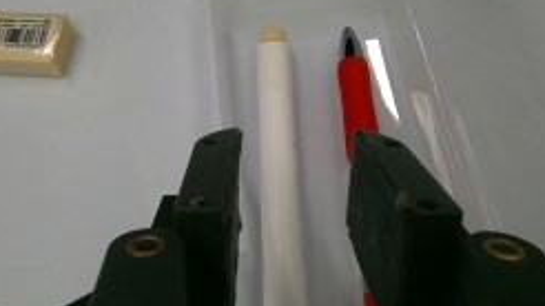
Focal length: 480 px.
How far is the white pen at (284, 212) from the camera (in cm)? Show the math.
True size ≈ 1.1 cm
Opposite edges: (263, 214), (301, 212)
Size in the image = √((301 - 263)² + (214 - 212)²) = 38 px
Distance = focal length × true size / size in the image = 480 × 1.1 / 38 = 13.9 cm
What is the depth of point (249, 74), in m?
0.181
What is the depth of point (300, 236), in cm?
14.3
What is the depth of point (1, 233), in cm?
16.0
